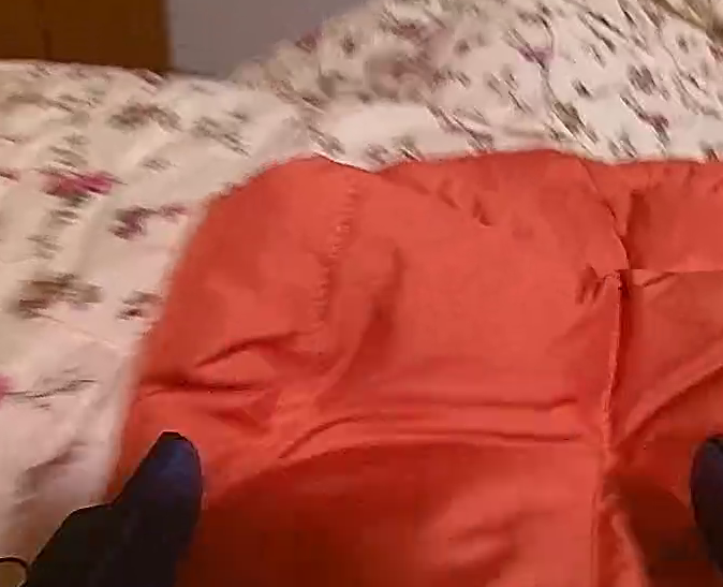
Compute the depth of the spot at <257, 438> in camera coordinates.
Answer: That's 13.7 cm.
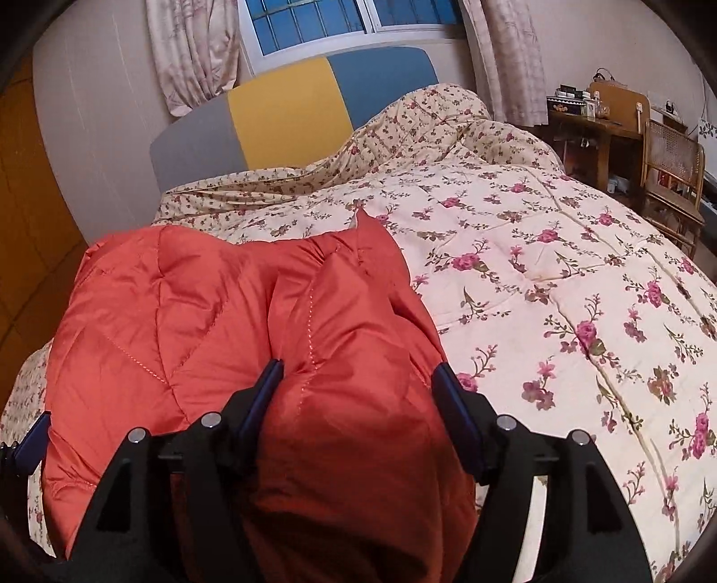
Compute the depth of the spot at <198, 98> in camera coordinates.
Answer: That's 76.1 cm.
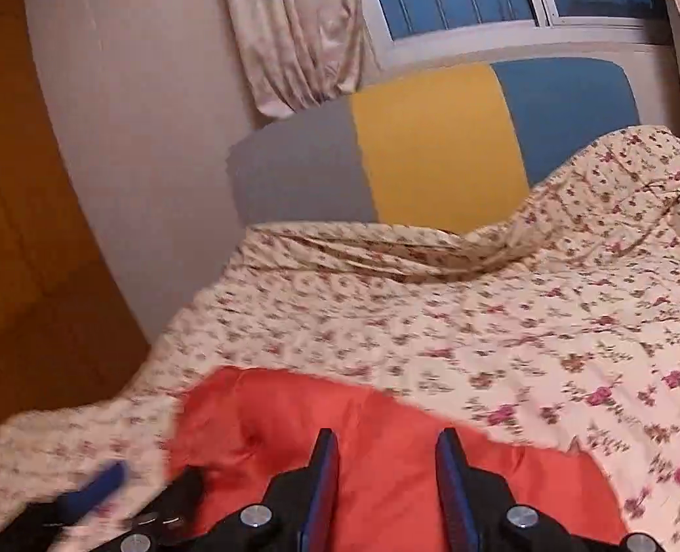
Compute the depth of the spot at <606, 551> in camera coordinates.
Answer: That's 5.3 cm.
